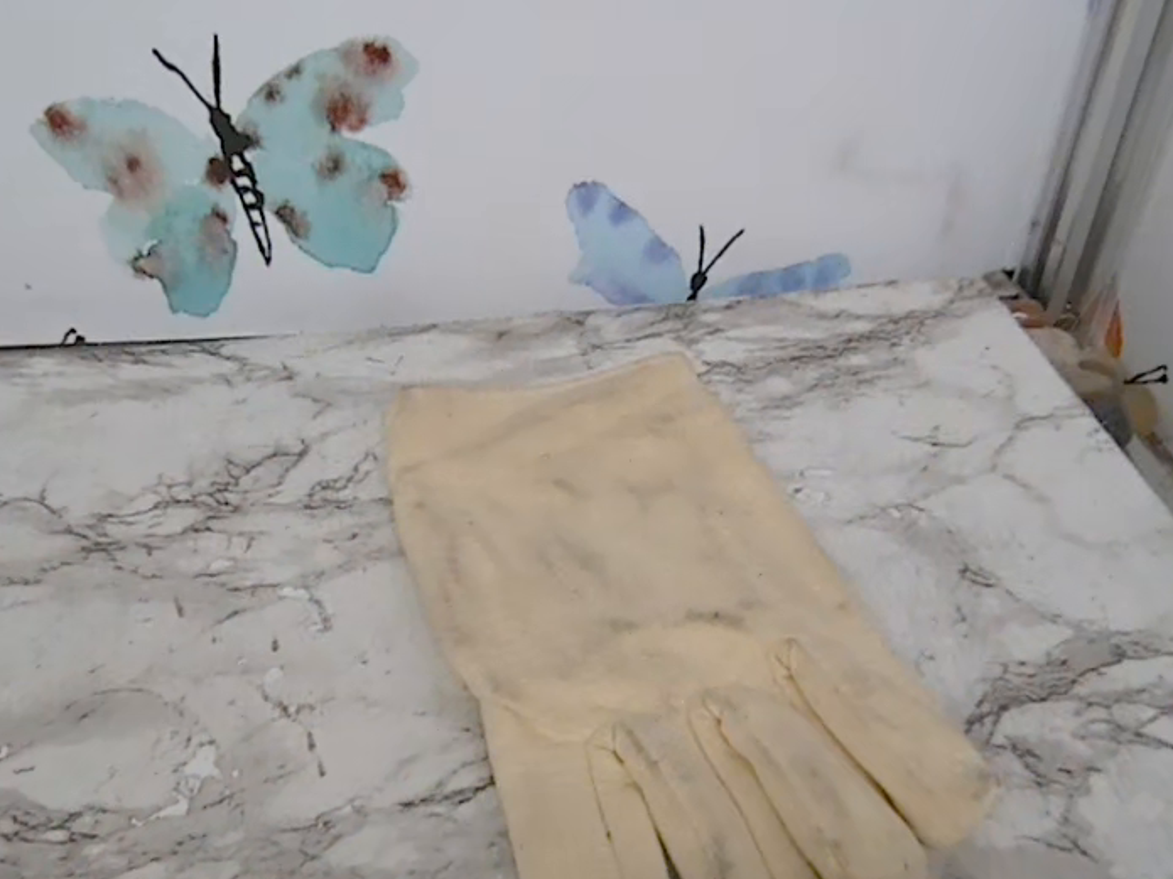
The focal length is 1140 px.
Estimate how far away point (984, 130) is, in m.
0.489
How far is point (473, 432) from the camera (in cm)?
41.5
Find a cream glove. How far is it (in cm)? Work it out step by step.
Position in the image: (654, 655)
Edges: (484, 735), (867, 614)
Apparent size = √((867 − 484)² + (735 − 614)²) = 402 px
Actual size ≈ 12.3 cm
Distance from the camera = focal length × actual size / apparent size = 1140 × 12.3 / 402 = 34.9 cm
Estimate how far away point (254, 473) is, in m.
0.419
